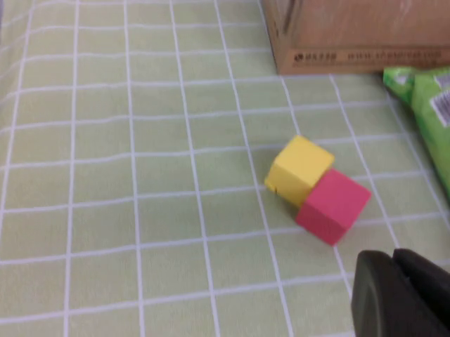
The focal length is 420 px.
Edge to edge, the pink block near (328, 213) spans 0.036 m.
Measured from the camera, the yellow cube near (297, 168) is 0.316 m away.
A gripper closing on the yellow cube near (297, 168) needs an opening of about 0.036 m.
